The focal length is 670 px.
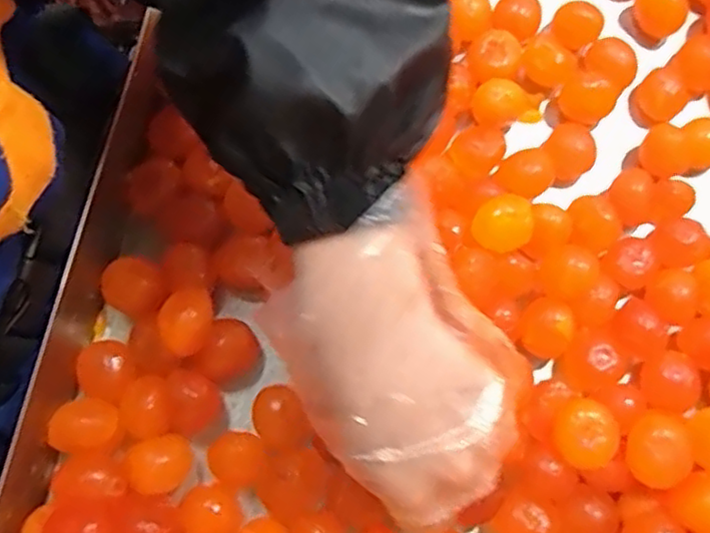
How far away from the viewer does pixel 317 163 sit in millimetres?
242

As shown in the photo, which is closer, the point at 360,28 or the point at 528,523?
the point at 360,28

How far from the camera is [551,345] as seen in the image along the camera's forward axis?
1.154 feet

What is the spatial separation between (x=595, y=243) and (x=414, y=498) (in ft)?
0.574

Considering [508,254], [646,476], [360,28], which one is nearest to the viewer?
[360,28]

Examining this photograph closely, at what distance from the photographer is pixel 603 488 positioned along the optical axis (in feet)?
1.117

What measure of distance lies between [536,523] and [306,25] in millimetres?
250

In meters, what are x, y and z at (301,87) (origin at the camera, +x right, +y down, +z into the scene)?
(-0.018, -0.060, 0.226)

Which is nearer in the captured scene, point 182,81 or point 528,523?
point 182,81

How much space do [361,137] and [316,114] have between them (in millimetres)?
17

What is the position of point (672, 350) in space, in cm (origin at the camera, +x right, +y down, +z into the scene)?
(17.2, 4.5, 35.9)

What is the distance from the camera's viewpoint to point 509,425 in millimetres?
288

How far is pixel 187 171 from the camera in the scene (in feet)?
1.218

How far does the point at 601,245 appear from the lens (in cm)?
36.3

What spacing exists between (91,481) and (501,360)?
8.01 inches

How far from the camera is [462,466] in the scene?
0.273 metres

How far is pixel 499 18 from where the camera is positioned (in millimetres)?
399

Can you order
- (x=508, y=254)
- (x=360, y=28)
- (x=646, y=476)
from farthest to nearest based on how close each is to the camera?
1. (x=508, y=254)
2. (x=646, y=476)
3. (x=360, y=28)

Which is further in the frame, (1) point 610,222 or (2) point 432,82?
(1) point 610,222

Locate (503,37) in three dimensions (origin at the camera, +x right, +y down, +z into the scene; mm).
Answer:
(86, -133, 388)

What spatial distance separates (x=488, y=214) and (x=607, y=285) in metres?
0.079

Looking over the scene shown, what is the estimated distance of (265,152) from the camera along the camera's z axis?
0.240 m

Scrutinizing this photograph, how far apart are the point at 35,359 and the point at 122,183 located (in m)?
0.102
